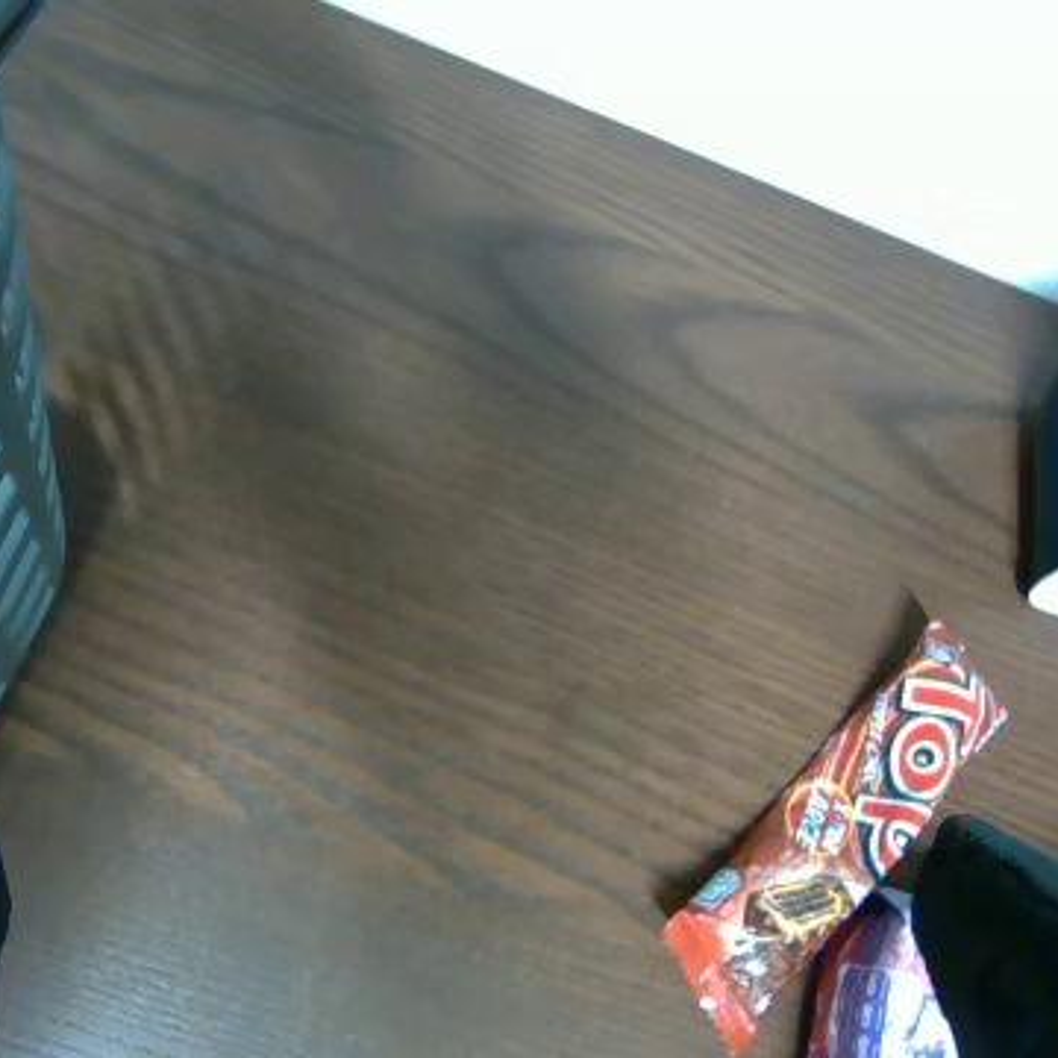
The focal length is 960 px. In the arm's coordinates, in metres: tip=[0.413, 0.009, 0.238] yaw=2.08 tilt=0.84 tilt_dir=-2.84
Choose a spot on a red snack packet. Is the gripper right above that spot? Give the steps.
Red snack packet: at (847, 818)
Going straight down, the gripper lands at: (290, 881)
Gap right in the image ~ 0.198 m
Gap up in the image ~ 0.024 m
Image right, in the arm's axes = (cos(yaw), sin(yaw)) = (cos(2.08), sin(2.08)) = (-0.487, 0.873)
Image up, in the arm's axes = (-sin(yaw), cos(yaw)) = (-0.873, -0.487)
Move = gap right * image right + gap up * image up = 0.198 * (-0.487, 0.873) + 0.024 * (-0.873, -0.487) = (-0.117, 0.161) m
Target = tip + move = (0.413, 0.009) + (-0.117, 0.161) = (0.296, 0.170) m
Distance to move = sqrt((-0.117)**2 + 0.161**2) = 0.199 m
Lined up (within 0.02 m)? 0.199 >= 0.02, so no
